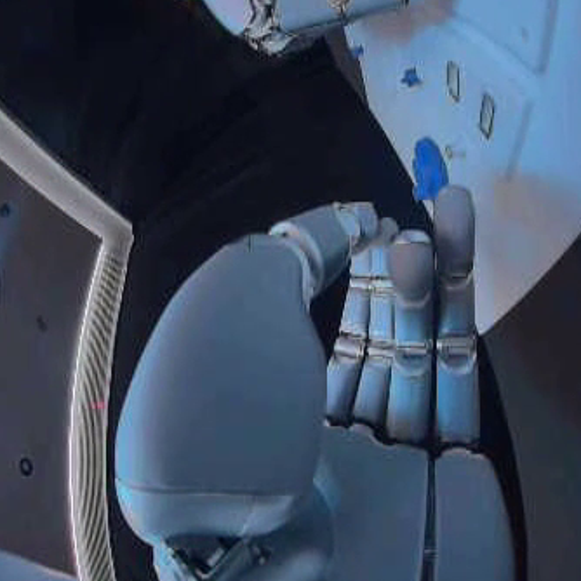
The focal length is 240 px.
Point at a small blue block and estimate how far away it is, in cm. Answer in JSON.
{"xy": [428, 166], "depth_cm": 21.1}
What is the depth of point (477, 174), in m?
0.147
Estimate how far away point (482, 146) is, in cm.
12.3
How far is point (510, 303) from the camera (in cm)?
15.0
